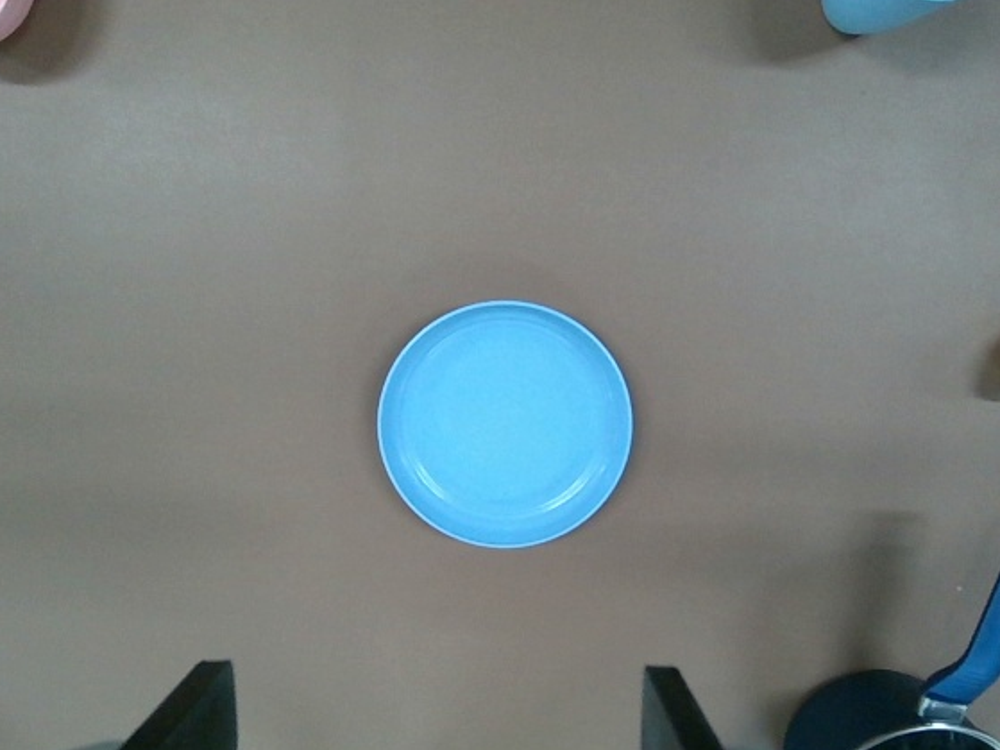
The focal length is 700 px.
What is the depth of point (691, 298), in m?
0.54
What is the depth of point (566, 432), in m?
0.56
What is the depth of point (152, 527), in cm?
59.8
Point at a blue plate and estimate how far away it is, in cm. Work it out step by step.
Pixel: (505, 405)
Edges: (378, 424), (630, 424)
Apparent span = 630 - 378 = 252 px
Physical span ≈ 20.1 cm
Depth = focal length · physical span / apparent span = 700 · 20.1 / 252 = 55.8 cm
